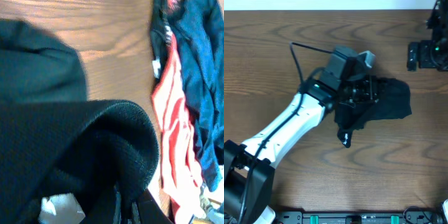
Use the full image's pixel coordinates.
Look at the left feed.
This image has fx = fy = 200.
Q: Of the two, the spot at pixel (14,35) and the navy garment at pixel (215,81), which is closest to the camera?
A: the spot at pixel (14,35)
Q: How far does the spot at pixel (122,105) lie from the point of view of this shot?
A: 0.082 m
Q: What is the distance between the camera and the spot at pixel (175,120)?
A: 0.451 m
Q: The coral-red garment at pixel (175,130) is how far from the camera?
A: 0.448 m
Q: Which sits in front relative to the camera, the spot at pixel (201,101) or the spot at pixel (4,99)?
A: the spot at pixel (4,99)
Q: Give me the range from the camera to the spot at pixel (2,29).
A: 0.213 m
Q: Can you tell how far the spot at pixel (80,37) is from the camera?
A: 0.293 m
